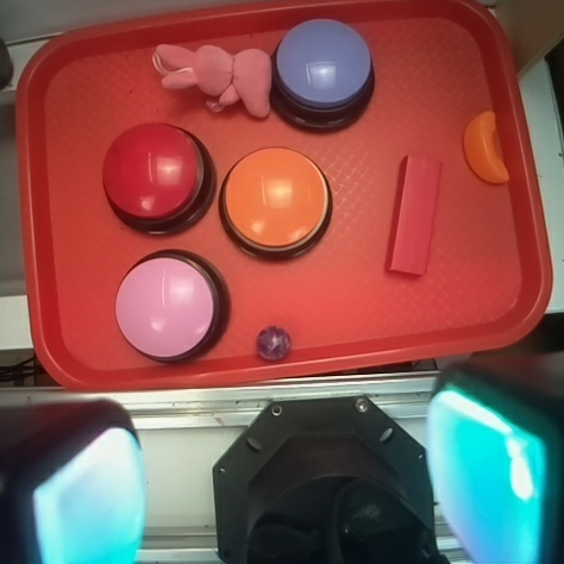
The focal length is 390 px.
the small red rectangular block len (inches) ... 3
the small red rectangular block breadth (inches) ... 1
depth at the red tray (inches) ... 12
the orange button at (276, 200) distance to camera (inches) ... 11
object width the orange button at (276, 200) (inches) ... 3
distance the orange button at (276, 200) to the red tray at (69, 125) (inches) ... 8
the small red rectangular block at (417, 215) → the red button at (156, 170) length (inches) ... 8
